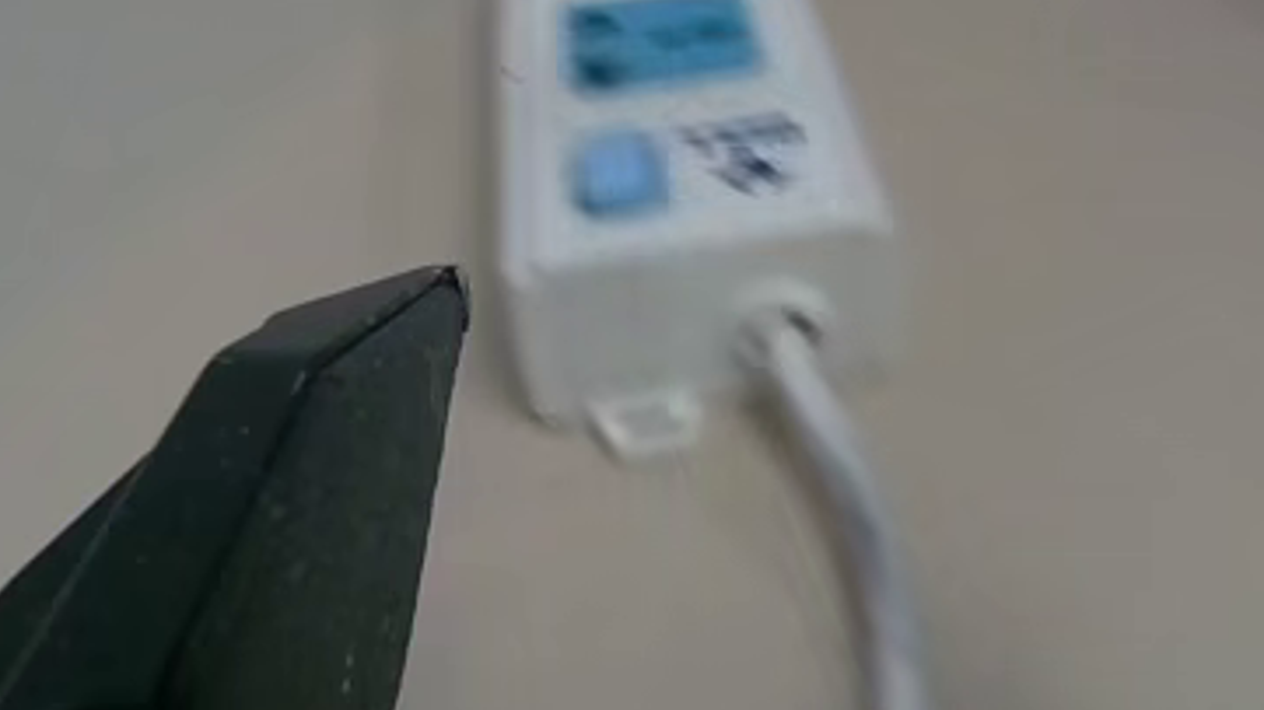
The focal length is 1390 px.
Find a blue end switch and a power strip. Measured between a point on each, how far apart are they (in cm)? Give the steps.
Blue end switch: pixel (621, 180), depth ≈ 20.0 cm
Power strip: pixel (691, 190), depth ≈ 20.1 cm
Difference in the image plane ≈ 1.0 cm
Depth difference = 20.1 - 20.0 = 0.1 cm
Total distance = sqrt(difference in the image plane^2 + depth difference^2) = sqrt(1.0^2 + 0.1^2) = 1.0 cm
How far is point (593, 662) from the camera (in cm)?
17.7
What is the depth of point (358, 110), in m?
0.285
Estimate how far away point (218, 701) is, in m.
0.063
